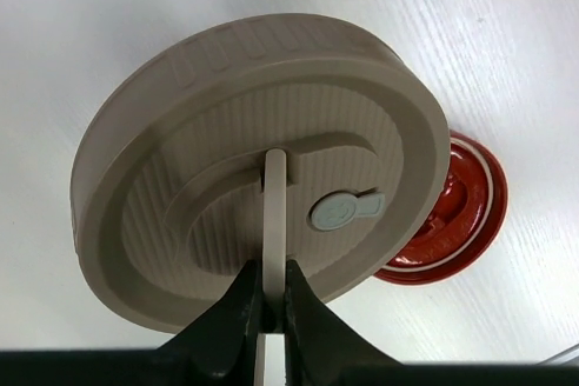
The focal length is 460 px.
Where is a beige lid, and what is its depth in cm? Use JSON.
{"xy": [181, 152], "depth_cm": 11.2}
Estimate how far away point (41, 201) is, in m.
0.310
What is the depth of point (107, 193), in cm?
10.8
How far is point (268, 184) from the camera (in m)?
0.120
